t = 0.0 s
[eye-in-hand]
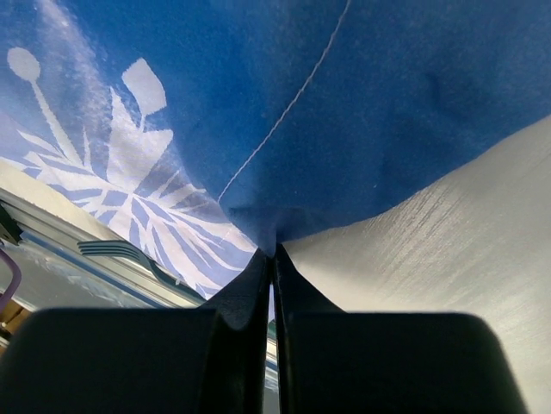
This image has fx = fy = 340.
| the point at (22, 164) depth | 7.0 inches |
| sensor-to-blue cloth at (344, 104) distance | 3.3 inches |
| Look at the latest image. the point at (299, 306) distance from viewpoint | 3.1 inches |
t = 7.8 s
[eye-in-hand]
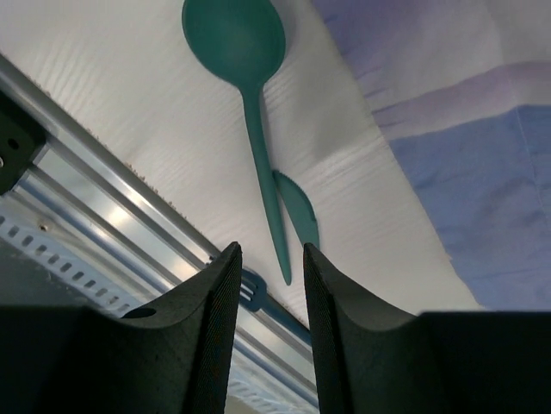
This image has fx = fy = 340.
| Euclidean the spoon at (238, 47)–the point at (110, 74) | 2.8 inches |
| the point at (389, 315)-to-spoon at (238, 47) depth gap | 2.7 inches |
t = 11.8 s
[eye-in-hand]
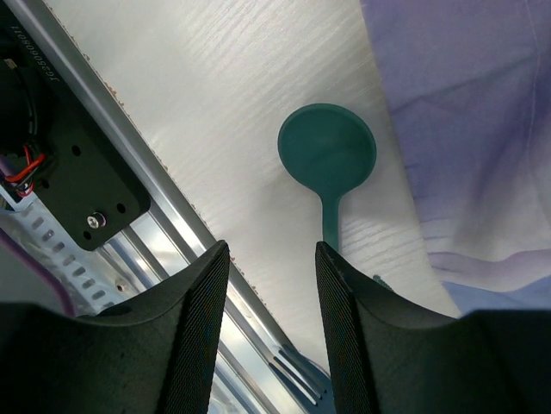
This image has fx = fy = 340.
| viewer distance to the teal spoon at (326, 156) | 5.6 inches |
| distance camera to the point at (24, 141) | 7.2 inches |
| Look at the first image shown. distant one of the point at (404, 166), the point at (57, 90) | the point at (57, 90) |
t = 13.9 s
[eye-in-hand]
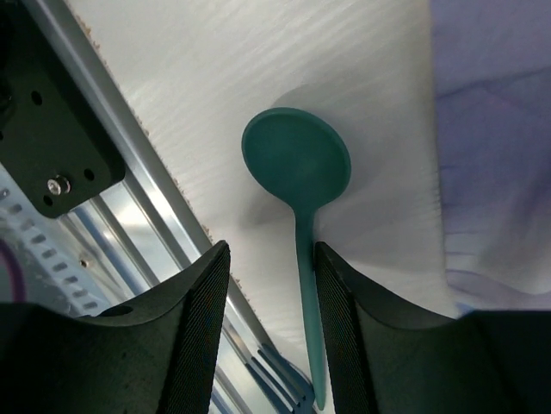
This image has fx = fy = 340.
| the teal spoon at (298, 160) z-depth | 5.1 inches |
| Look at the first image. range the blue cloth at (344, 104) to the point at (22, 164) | 7.0 inches |
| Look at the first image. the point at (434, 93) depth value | 2.9 inches |
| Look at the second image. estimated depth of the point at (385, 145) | 6.2 inches |
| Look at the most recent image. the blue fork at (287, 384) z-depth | 7.6 inches |
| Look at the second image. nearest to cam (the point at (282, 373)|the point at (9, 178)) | the point at (9, 178) |
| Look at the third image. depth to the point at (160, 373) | 2.5 inches |
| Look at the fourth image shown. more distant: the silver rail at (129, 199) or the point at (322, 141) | the silver rail at (129, 199) |
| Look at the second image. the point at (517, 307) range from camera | 8.1 inches |
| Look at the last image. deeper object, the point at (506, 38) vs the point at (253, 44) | the point at (253, 44) |
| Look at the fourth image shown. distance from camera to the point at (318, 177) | 5.1 inches |
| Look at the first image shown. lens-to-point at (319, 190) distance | 4.2 inches |
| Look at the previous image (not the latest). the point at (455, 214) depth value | 5.7 inches |
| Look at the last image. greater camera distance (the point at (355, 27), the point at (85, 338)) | the point at (355, 27) |
